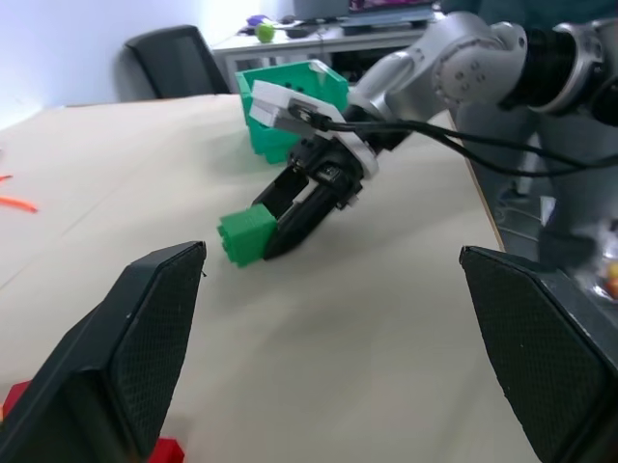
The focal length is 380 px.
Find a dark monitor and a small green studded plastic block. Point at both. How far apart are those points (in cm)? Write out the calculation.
Dark monitor: pixel (114, 420), depth ≈ 6.0 cm
Small green studded plastic block: pixel (245, 231), depth ≈ 28.7 cm
Difference across the image ≈ 3.5 cm
Depth difference = 28.7 − 6.0 = 22.7 cm
Total distance = √(difference across the image² + depth difference²) = √(3.5² + 22.7²) = 23.0 cm
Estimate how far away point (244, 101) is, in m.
0.43
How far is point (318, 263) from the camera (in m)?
0.29
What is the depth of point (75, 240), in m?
0.37
